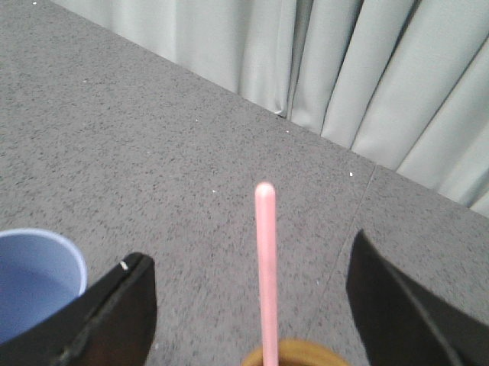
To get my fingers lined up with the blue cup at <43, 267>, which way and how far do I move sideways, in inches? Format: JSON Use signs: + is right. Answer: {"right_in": -5.3}
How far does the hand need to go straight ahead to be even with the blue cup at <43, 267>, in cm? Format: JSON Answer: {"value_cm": 11.1}
